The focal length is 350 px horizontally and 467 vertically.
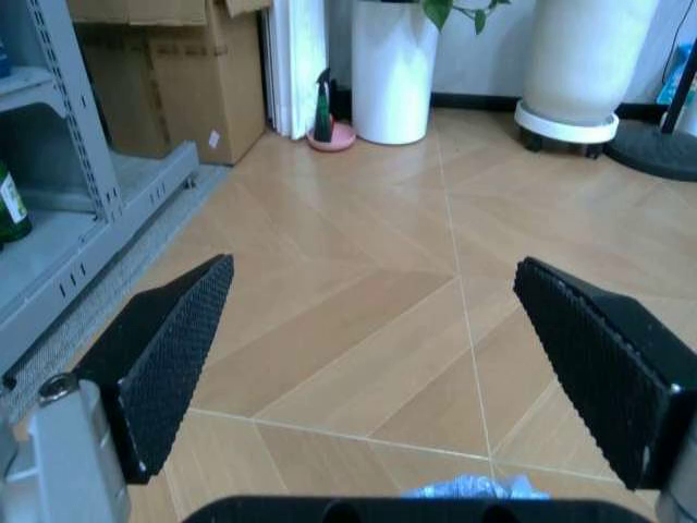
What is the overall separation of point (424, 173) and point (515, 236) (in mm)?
415

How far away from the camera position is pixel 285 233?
1.033 meters

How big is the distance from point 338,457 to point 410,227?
61.8 centimetres

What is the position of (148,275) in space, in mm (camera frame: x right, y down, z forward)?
(-510, 22, 907)

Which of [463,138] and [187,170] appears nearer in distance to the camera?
[187,170]

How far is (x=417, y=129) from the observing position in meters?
1.548

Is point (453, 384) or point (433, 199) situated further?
point (433, 199)

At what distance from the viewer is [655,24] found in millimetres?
1642

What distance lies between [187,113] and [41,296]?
2.495ft

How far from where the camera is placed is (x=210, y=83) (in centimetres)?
123.1

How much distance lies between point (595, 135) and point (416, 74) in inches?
28.21

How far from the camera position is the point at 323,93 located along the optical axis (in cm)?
141.9

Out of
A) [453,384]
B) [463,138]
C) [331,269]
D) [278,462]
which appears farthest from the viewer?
[463,138]

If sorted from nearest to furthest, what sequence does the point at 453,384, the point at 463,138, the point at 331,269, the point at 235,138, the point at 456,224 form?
1. the point at 453,384
2. the point at 331,269
3. the point at 456,224
4. the point at 235,138
5. the point at 463,138

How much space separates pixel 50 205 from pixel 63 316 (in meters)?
0.261

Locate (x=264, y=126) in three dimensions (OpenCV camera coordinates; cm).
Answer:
(-37.3, -46.5, 160.1)

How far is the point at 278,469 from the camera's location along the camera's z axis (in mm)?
560

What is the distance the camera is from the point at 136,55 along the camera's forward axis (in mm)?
1224

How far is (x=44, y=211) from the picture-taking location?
2.862ft

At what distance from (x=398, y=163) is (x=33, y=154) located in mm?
1117

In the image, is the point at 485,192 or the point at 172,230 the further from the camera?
the point at 485,192

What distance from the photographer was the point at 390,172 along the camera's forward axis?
1.331 m

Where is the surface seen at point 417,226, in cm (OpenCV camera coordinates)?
(21.5, -8.6, 107.0)
